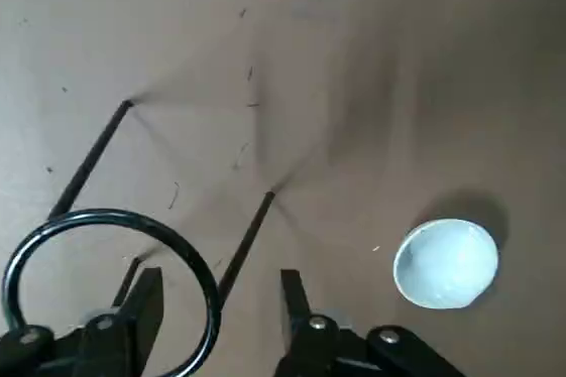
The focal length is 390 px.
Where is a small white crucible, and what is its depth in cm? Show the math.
Location: (446, 263)
Endpoints: (393, 264), (498, 264)
Apparent span = 498 - 393 = 105 px
True span ≈ 6.5 cm
Depth = focal length * true span / apparent span = 390 * 6.5 / 105 = 24.1 cm
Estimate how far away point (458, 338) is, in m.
0.291
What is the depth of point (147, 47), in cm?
23.8
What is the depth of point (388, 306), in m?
0.285
